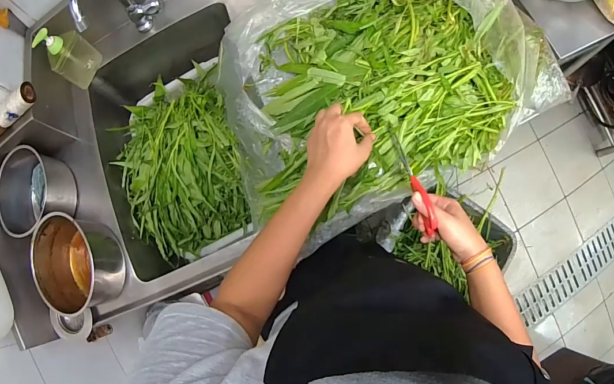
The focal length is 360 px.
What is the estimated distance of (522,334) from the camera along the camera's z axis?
364 mm

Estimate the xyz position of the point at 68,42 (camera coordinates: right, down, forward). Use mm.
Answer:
(-489, -266, 538)

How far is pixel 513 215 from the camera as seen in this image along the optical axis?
1311 millimetres

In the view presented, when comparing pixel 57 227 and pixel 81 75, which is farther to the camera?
pixel 81 75

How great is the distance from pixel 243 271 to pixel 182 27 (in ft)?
1.831

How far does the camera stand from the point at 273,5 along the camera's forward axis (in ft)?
1.866

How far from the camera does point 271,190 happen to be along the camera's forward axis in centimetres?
59.0

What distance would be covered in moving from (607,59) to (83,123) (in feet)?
6.561

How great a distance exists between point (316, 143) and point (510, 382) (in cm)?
36.1

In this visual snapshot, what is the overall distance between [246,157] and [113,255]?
12.53 inches

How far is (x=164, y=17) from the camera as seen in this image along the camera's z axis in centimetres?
66.1

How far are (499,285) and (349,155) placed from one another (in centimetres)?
25.9

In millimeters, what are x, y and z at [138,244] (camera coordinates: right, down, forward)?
(-343, 111, 655)

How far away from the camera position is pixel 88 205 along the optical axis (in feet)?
2.052

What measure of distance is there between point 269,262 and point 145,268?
0.371 meters

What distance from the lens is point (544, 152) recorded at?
4.356 ft

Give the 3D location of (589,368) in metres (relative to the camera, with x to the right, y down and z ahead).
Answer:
(1.019, 0.730, 0.909)

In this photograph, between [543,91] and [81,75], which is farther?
[81,75]

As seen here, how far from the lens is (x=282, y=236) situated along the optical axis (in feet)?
1.417

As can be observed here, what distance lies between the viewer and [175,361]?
0.807 ft
